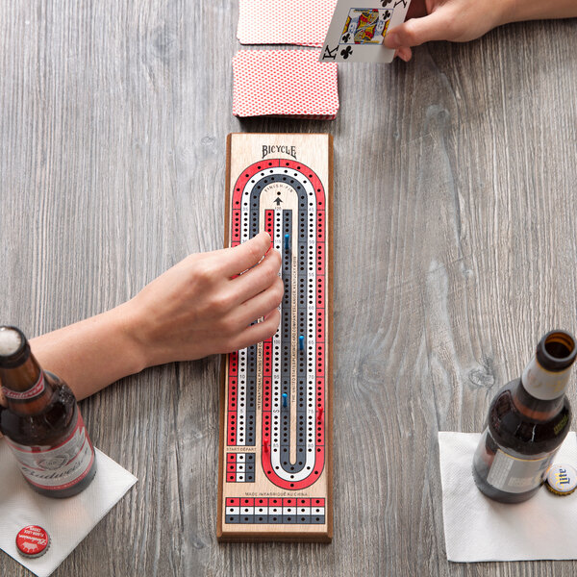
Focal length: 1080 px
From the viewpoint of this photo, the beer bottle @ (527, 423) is 0.748 metres away.
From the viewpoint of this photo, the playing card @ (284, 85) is 0.926 metres away.
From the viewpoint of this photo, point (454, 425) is 0.843 metres away.
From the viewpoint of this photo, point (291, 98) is 0.920 metres away.
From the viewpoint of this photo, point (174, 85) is 0.940 metres away.
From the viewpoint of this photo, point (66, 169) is 0.915 metres away.
